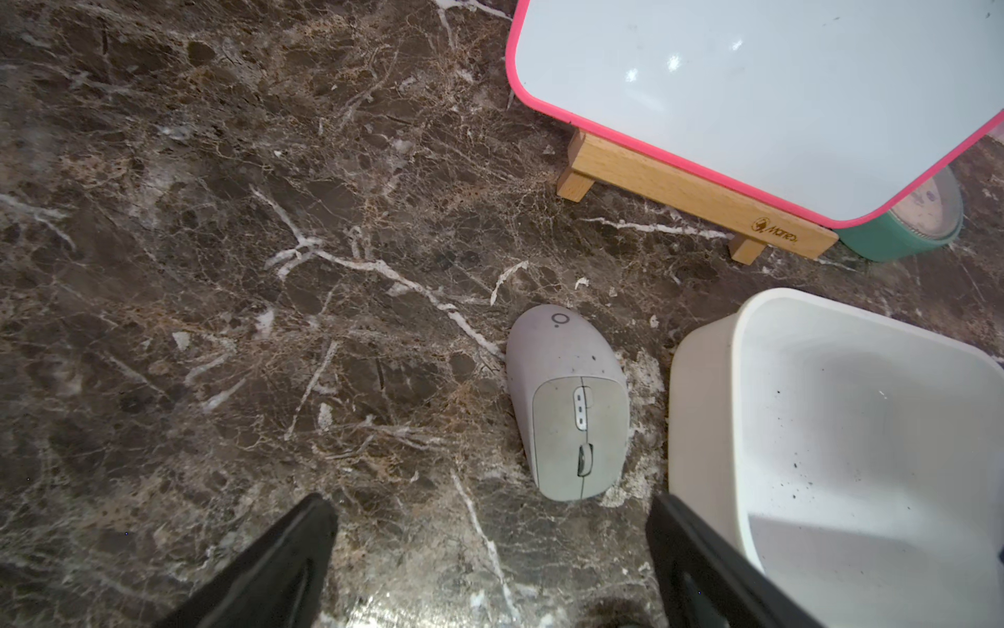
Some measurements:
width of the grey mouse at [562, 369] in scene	6.4 centimeters
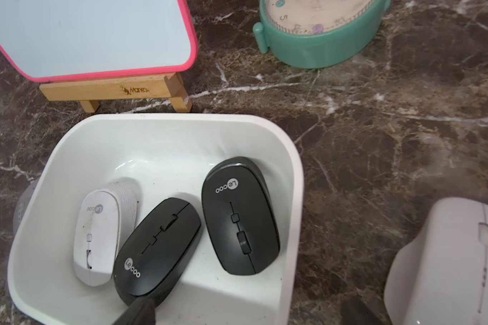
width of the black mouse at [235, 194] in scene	5.7 centimeters
